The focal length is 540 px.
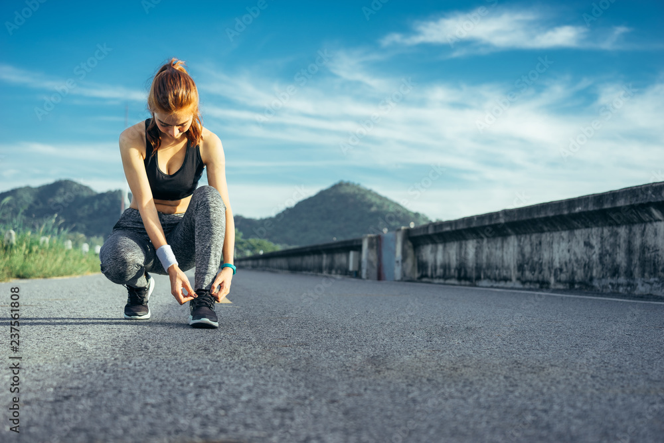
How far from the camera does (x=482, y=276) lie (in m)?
7.76

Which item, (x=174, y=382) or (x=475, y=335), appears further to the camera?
(x=475, y=335)

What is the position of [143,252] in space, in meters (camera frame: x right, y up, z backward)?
(-1.17, -0.19, -3.34)

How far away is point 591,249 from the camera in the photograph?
5805mm

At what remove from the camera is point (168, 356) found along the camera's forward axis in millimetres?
2139

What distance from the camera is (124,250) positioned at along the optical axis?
126 inches

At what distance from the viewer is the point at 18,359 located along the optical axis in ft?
6.86

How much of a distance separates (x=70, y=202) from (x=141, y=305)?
5857 centimetres

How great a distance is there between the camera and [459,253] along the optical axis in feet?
27.9

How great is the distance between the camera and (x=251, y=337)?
2680mm

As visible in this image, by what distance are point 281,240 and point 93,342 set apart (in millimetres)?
74562

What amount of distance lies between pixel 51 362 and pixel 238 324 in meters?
1.26

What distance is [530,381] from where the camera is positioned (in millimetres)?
1792

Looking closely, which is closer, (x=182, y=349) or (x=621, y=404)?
(x=621, y=404)

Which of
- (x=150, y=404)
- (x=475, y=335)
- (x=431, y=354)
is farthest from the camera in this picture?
(x=475, y=335)

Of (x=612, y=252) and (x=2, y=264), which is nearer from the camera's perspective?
(x=612, y=252)

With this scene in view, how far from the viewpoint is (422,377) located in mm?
1854

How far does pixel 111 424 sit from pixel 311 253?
17316 mm

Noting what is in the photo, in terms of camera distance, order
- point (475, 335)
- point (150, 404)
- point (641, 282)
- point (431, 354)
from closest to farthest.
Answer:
1. point (150, 404)
2. point (431, 354)
3. point (475, 335)
4. point (641, 282)

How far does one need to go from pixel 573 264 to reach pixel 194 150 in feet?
15.0

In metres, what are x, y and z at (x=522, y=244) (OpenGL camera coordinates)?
(2.47, -0.29, -6.93)

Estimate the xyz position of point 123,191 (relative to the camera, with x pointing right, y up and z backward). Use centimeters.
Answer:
(-638, 92, -1641)

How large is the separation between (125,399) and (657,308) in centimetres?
402
